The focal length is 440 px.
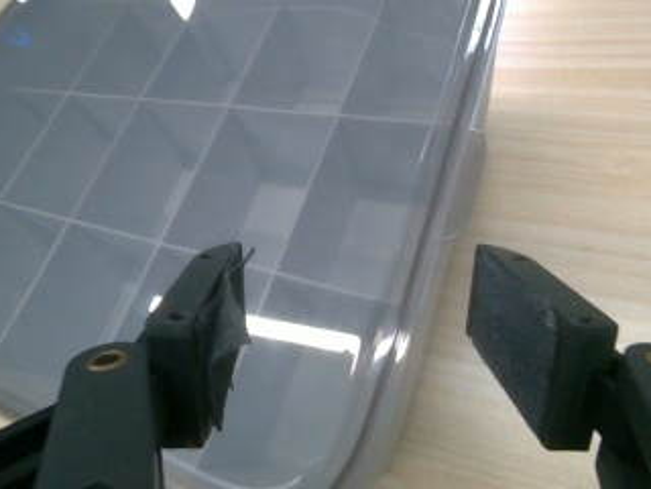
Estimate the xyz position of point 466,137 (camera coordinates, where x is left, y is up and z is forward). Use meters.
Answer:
(-0.051, 0.038, 0.160)

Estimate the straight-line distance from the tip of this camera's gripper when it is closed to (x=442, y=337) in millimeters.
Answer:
114

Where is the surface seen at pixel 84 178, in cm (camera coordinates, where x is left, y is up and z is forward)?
(12.5, 3.4, 22.5)

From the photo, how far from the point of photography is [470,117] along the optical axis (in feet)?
0.530

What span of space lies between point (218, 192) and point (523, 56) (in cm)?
19.4

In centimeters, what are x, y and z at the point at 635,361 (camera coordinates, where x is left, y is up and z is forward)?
(-4.6, -1.7, 6.7)

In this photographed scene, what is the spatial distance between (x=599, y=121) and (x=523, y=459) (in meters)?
0.171

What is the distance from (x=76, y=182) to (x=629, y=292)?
26.9 cm

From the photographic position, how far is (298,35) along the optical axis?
0.231m

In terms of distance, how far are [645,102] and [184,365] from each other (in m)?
0.261

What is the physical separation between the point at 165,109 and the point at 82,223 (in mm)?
74

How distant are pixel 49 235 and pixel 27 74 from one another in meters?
0.119

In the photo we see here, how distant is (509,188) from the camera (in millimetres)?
230

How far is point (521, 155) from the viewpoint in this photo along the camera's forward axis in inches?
9.25

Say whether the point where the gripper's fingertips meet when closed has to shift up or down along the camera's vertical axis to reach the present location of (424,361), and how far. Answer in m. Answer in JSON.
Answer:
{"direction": "down", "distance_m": 0.048}

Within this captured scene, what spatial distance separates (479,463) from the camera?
18.6 centimetres

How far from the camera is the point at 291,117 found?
0.689 feet

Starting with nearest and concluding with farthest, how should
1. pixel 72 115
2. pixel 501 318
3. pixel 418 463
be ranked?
pixel 501 318 < pixel 418 463 < pixel 72 115

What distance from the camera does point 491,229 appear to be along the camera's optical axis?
0.733 feet

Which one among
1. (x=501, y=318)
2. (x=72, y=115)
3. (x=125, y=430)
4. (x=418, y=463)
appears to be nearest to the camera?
(x=125, y=430)

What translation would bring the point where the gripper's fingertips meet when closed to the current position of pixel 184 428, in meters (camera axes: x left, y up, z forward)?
(0.030, -0.024, -0.040)

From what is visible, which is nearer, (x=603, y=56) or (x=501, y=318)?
(x=501, y=318)

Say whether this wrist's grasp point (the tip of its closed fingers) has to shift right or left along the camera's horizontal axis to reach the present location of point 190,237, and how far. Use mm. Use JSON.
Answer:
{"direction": "left", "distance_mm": 71}

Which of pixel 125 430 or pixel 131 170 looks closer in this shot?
pixel 125 430

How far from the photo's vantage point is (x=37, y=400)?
16.0cm

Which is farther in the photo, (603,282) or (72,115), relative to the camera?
(72,115)

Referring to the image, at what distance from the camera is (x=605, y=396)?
2.71 inches
